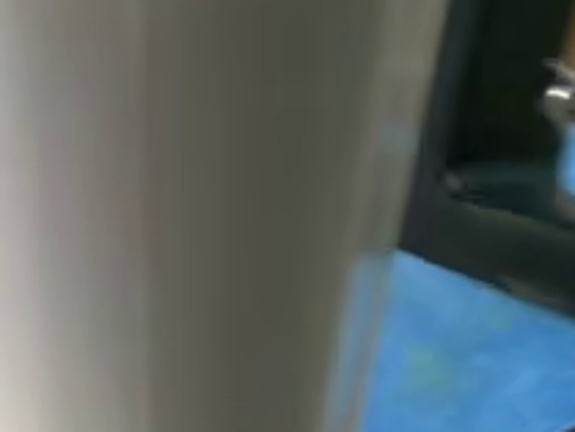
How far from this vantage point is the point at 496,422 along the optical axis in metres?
0.525

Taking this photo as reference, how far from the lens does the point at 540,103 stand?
5.00 inches

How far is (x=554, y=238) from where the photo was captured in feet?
0.330

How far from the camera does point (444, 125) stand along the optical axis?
124 millimetres

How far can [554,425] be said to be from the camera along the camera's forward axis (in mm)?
515

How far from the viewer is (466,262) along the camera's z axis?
11.9cm
